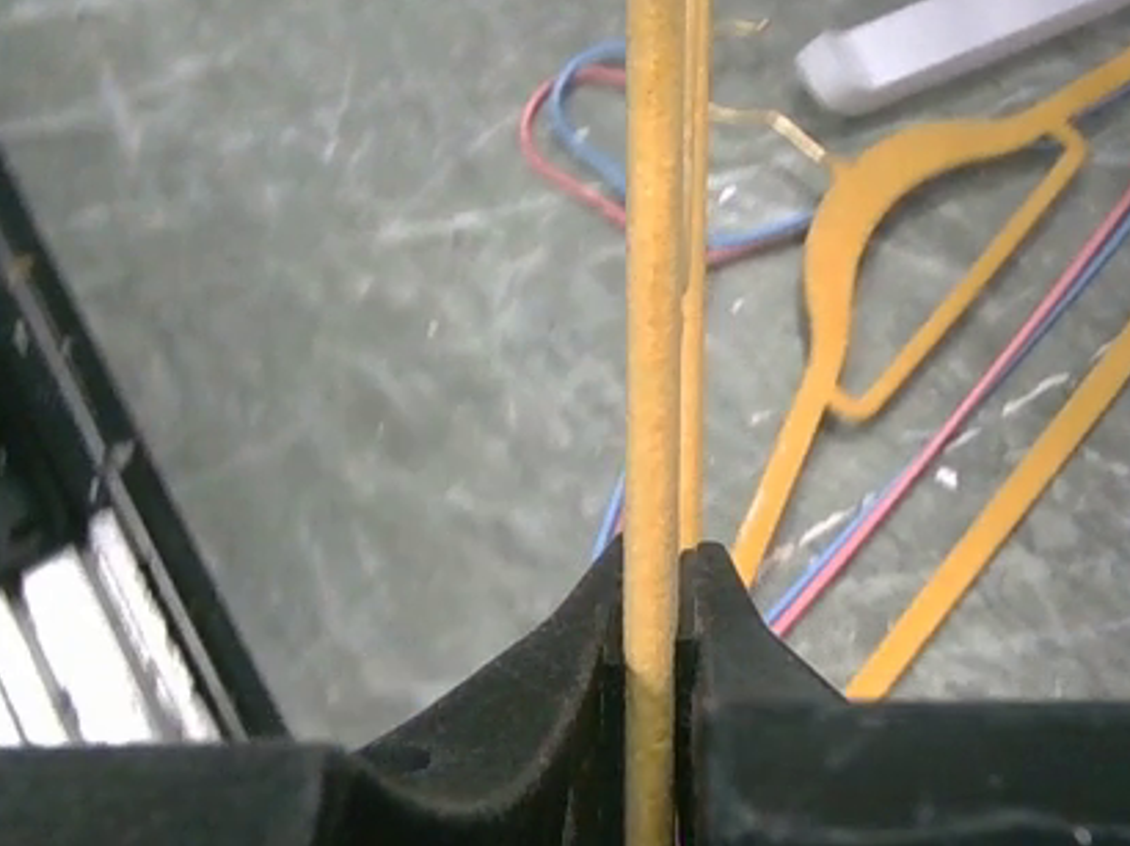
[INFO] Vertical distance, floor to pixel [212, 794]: 366 millimetres
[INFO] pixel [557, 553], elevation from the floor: 0 millimetres
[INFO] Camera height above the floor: 403 millimetres
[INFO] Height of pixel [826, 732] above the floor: 360 millimetres
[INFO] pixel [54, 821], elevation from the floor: 366 millimetres
